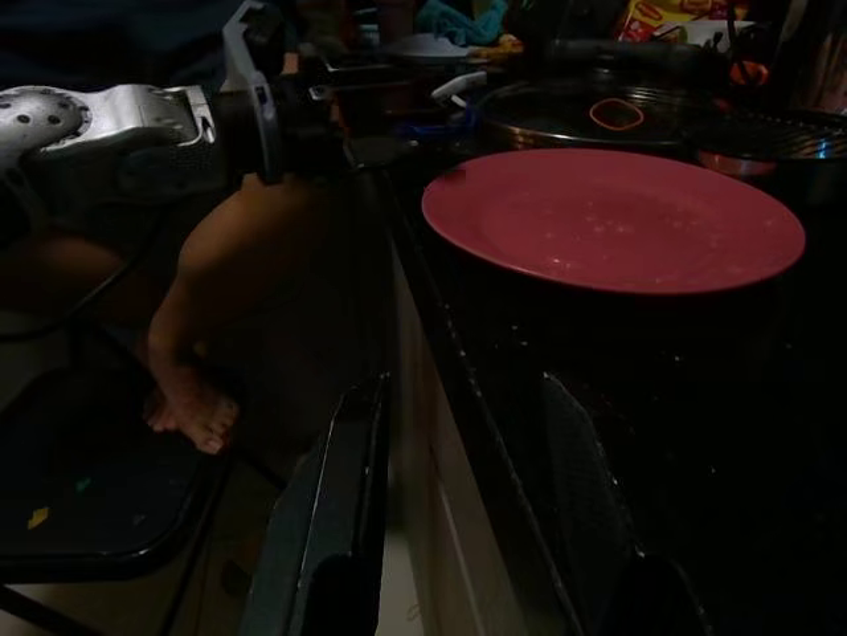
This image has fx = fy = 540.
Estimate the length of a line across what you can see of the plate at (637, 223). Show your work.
Actual size ≈ 20.1 cm
Endpoints: (422, 204), (804, 238)
Size in the image = √((804 - 422)² + (238 - 204)²) = 384 px
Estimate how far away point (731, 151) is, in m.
0.377
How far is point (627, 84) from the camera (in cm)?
53.7
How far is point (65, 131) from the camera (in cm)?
25.6
